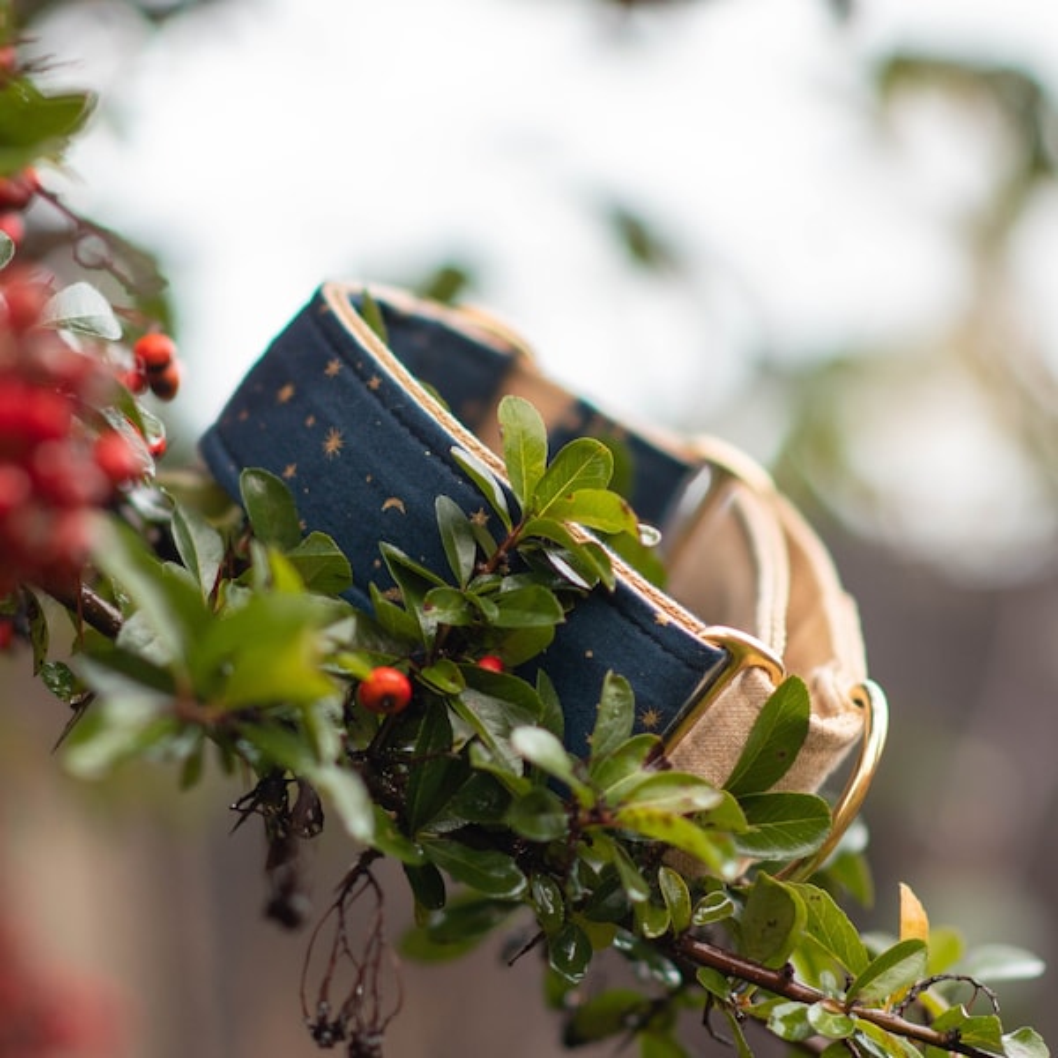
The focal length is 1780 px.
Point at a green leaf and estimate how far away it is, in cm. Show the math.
Pixel: (150, 588)
Opposite edges: (99, 521), (193, 640)
Apparent size = sqrt((193 - 99)**2 + (640 - 521)**2) = 152 px
True size ~ 2.3 cm
Depth = focal length * true size / apparent size = 1780 * 2.3 / 152 = 26.9 cm
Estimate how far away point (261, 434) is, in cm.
37.2
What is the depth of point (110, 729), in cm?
26.0
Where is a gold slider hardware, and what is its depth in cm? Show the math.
Pixel: (854, 780)
Opposite edges: (806, 877), (884, 693)
Apparent size = sqrt((884 - 806)**2 + (877 - 693)**2) = 200 px
True size ~ 3.9 cm
Depth = focal length * true size / apparent size = 1780 * 3.9 / 200 = 34.7 cm
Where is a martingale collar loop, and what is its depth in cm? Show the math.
Pixel: (397, 475)
Opposite edges: (265, 353), (863, 723)
Apparent size = sqrt((863 - 265)**2 + (723 - 353)**2) = 703 px
True size ~ 14.2 cm
Depth = focal length * true size / apparent size = 1780 * 14.2 / 703 = 36.0 cm
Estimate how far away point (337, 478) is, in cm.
35.3
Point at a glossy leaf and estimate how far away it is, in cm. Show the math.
Pixel: (773, 739)
Opposite edges: (741, 796), (803, 683)
Apparent size = sqrt((803 - 741)**2 + (796 - 683)**2) = 129 px
True size ~ 2.4 cm
Depth = focal length * true size / apparent size = 1780 * 2.4 / 129 = 33.1 cm
